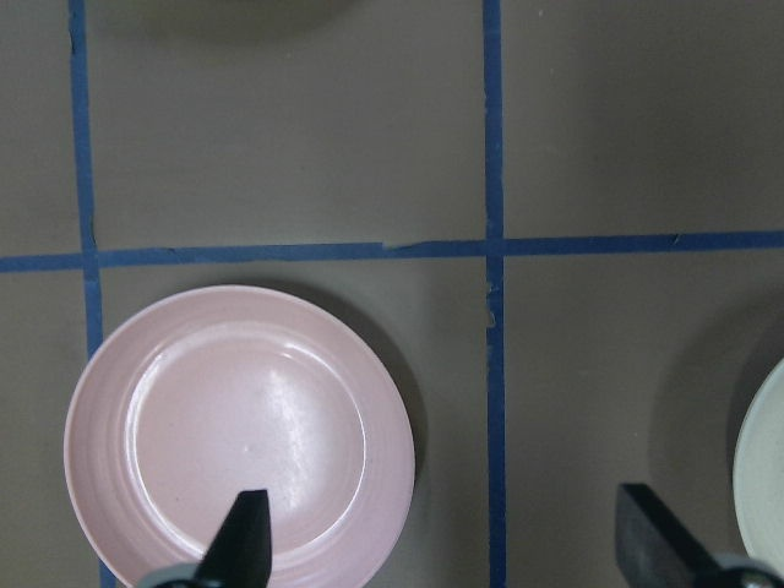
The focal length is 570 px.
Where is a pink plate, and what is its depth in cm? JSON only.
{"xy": [227, 391], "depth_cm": 33.5}
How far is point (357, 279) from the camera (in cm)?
32.5
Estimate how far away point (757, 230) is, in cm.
30.9
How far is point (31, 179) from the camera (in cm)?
33.3
